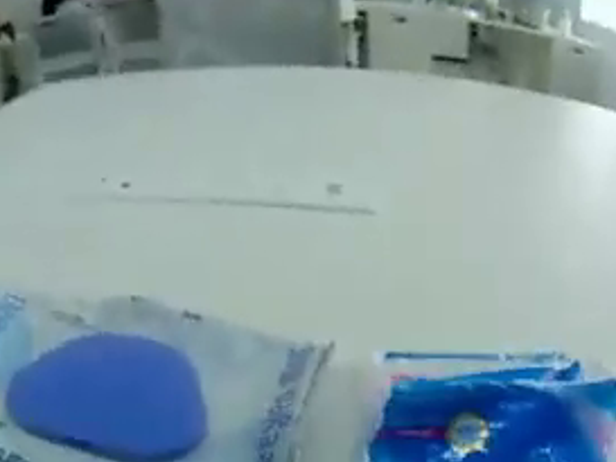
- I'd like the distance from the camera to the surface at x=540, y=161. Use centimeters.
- 53.2cm
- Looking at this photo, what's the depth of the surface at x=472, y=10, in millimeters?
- 3071mm
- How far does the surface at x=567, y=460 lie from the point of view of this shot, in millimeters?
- 180mm
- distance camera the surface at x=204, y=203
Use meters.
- 0.404m
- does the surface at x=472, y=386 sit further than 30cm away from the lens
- nope
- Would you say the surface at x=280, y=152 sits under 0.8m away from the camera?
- yep
